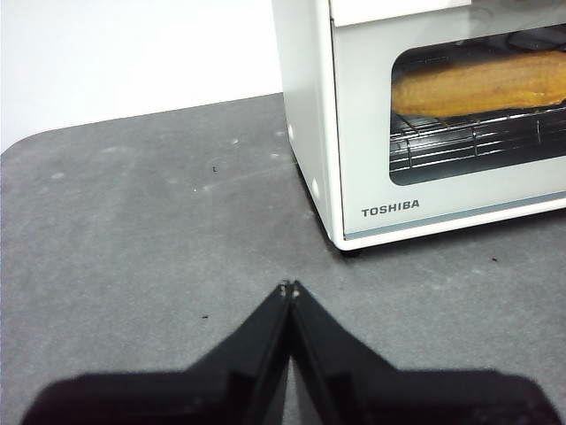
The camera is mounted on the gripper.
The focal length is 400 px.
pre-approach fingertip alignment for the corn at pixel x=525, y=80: 0.148 m right, then 0.060 m up
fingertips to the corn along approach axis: 0.163 m
